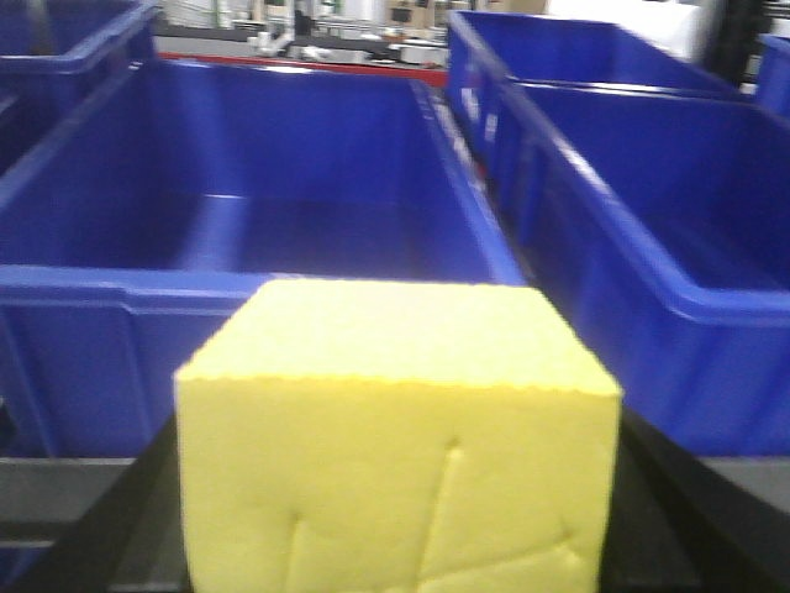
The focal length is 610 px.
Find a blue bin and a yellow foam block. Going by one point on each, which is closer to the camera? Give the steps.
Blue bin: at (195, 179), depth ≈ 80.2 cm
Yellow foam block: at (388, 437), depth ≈ 7.5 cm
Comparison: 7.5 < 80.2
Closer to the camera: yellow foam block
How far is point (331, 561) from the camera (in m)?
0.08
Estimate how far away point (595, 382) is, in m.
0.08
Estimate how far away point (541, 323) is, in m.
0.10
